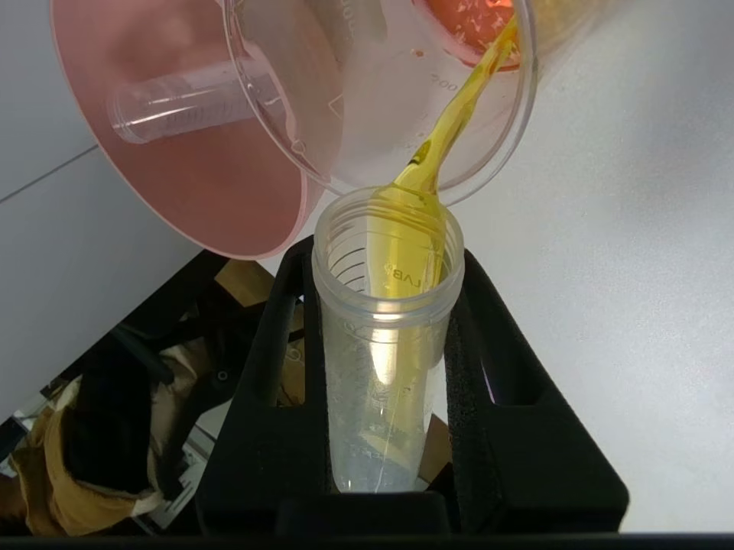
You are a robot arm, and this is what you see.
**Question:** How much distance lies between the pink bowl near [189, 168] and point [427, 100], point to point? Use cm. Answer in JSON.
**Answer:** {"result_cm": 14.0}

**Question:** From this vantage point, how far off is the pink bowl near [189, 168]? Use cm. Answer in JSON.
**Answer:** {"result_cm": 28.0}

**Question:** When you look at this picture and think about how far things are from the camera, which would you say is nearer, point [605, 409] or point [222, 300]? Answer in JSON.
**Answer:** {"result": "point [605, 409]"}

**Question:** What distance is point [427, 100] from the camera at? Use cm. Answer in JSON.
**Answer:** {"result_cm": 23.5}

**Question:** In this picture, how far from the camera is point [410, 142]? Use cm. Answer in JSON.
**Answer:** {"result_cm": 25.5}

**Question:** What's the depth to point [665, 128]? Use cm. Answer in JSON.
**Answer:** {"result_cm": 18.9}

